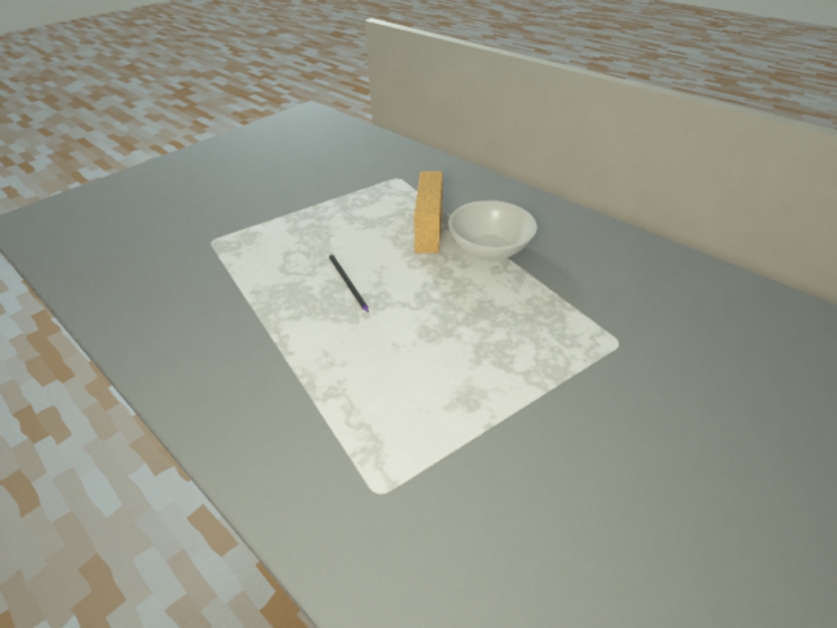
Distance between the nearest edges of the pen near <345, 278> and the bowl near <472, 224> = 13 cm
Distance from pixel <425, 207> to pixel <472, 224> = 8 cm
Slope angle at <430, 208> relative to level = 2°
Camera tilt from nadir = 47°
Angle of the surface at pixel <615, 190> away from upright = 0°
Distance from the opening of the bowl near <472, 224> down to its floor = 3 cm
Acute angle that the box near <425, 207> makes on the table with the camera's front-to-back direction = 5°
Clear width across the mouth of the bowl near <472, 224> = 10 cm
